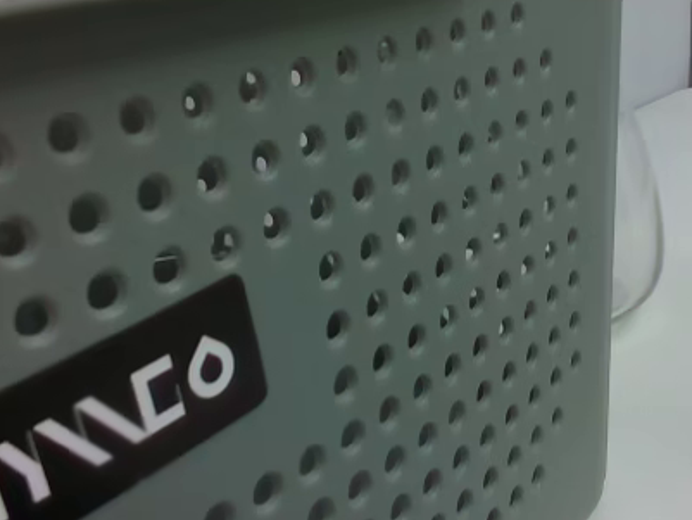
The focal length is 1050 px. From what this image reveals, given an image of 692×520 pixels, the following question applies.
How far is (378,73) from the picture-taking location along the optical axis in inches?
6.76

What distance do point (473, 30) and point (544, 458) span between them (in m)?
0.102

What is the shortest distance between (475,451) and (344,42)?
0.301 ft

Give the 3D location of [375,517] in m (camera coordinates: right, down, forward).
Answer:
(0.005, 0.047, 0.189)

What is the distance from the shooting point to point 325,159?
165 millimetres

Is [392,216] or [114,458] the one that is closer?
[114,458]

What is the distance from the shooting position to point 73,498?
138 mm

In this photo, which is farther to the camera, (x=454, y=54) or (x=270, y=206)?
(x=454, y=54)

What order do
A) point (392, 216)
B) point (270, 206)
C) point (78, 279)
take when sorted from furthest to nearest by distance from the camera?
point (392, 216), point (270, 206), point (78, 279)

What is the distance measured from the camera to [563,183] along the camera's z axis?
0.745 feet

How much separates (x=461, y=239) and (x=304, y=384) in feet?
0.155

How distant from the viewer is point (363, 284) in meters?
0.176

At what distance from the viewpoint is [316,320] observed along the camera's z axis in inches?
6.64

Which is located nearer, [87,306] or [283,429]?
[87,306]

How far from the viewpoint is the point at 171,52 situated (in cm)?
13.9

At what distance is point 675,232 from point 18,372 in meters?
0.427

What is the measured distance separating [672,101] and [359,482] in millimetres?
668

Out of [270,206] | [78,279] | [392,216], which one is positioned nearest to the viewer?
[78,279]

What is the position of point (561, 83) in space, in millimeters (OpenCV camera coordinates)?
(45, -37, 220)

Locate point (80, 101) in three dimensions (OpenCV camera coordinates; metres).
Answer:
(-0.032, -0.019, 0.131)

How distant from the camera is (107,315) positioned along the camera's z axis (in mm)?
138

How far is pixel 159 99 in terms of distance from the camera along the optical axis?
0.139 m
